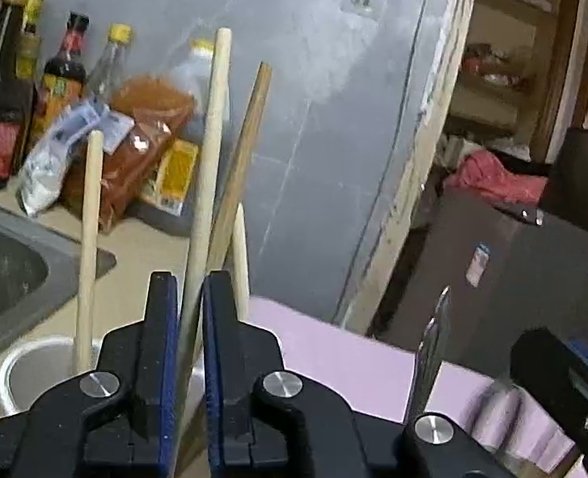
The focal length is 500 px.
Prompt: From the camera, how far is the spot at pixel column 315, row 156?
Response: 699 mm.

Prompt: Distance from the spot at pixel column 315, row 156 to the spot at pixel column 233, row 363?
Response: 624 mm.

Prompt: Could you figure out which of the spot at pixel column 540, row 26 and the spot at pixel column 365, row 363 is farther away?
Response: The spot at pixel column 540, row 26.

Prompt: I'd like to know which is nearer the camera: the spot at pixel column 233, row 363 or the spot at pixel column 152, row 205.
Response: The spot at pixel column 233, row 363.

